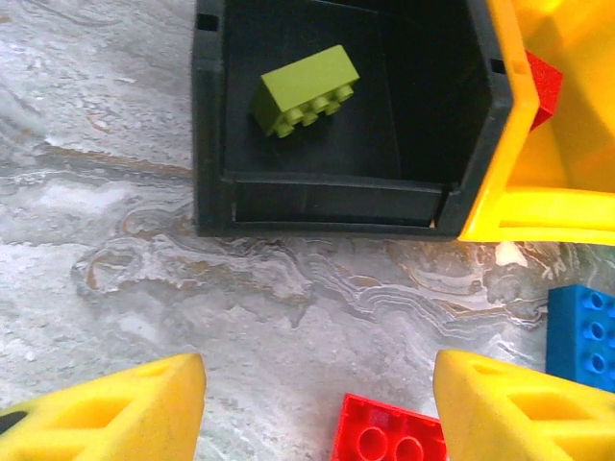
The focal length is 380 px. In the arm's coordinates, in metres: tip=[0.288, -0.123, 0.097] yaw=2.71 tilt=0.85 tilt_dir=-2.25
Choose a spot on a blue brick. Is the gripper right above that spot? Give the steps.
Blue brick: at (581, 331)
Going straight down, the gripper lands at: (268, 374)
Error right in the picture ≈ 0.158 m
Error up in the picture ≈ 0.020 m
Picture right, in the arm's axes = (cos(yaw), sin(yaw)) = (cos(2.71), sin(2.71)) = (-0.908, 0.418)
Picture up, in the arm's axes = (-sin(yaw), cos(yaw)) = (-0.418, -0.908)
Move = error right · picture right + error up · picture up = 0.158 · (-0.908, 0.418) + 0.020 · (-0.418, -0.908) = (-0.152, 0.048) m
Goal = tip + move = (0.288, -0.123) + (-0.152, 0.048) = (0.136, -0.075) m
Distance to move = √((-0.152)² + 0.048²) = 0.159 m
Lined up (within 0.02 m)? 0.159 ≥ 0.02, so no
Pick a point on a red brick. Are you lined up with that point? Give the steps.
Red brick: at (392, 434)
Going straight down, the gripper lands at: (268, 374)
Error right in the picture ≈ 0.048 m
Error up in the picture ≈ -0.023 m
Picture right, in the arm's axes = (cos(yaw), sin(yaw)) = (cos(2.71), sin(2.71)) = (-0.908, 0.418)
Picture up, in the arm's axes = (-sin(yaw), cos(yaw)) = (-0.418, -0.908)
Move = error right · picture right + error up · picture up = 0.048 · (-0.908, 0.418) + (-0.023) · (-0.418, -0.908) = (-0.034, 0.041) m
Goal = tip + move = (0.288, -0.123) + (-0.034, 0.041) = (0.254, -0.082) m
Distance to move = √((-0.034)² + 0.041²) = 0.053 m
Lined up (within 0.02 m)? 0.053 ≥ 0.02, so no
